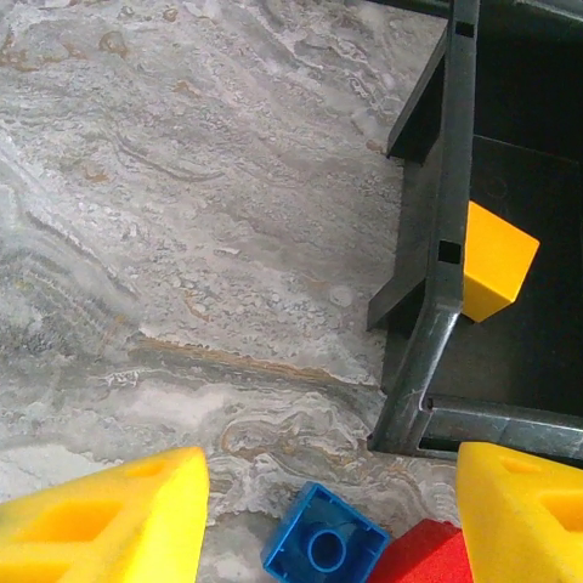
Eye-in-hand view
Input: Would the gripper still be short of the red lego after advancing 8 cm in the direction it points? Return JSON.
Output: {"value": false}
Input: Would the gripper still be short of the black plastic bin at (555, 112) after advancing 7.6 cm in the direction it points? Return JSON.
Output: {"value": true}
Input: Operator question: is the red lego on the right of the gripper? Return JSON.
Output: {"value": true}
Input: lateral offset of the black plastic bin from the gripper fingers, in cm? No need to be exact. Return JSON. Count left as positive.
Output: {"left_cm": -11}
